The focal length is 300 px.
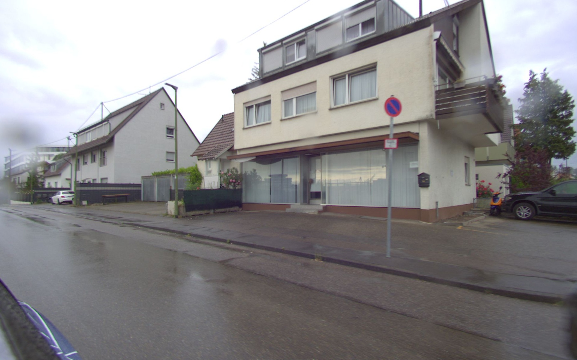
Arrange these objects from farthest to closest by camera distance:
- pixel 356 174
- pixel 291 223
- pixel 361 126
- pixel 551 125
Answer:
pixel 551 125, pixel 356 174, pixel 361 126, pixel 291 223

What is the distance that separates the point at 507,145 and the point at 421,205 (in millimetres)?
13741

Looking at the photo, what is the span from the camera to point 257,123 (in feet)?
52.8

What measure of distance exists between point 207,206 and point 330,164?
21.1ft

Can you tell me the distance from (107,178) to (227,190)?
18.7m

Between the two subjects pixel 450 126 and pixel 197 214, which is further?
pixel 197 214

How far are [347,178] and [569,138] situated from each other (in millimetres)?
23798

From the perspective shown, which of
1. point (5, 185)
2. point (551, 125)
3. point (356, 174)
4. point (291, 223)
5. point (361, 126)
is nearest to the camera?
point (291, 223)

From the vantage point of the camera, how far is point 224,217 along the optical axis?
13728 mm

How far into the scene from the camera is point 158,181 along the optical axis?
27.1m

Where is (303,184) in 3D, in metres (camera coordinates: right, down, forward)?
(0.93, 0.26, 14.43)

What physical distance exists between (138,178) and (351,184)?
26.0 metres

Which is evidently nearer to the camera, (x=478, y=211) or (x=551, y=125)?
(x=478, y=211)

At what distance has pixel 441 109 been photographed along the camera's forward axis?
1002 centimetres

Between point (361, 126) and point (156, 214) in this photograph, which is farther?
point (156, 214)

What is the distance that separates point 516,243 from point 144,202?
91.0ft

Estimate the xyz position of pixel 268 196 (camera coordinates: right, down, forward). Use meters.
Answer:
(-0.83, 0.90, 15.86)

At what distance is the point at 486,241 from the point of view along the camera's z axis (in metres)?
7.45

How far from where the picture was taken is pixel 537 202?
39.0 feet

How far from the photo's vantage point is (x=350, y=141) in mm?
11195

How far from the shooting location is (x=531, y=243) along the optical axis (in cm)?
726

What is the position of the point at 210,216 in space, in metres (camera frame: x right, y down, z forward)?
(-3.62, 1.78, 14.71)

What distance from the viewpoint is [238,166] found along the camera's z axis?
1698 centimetres
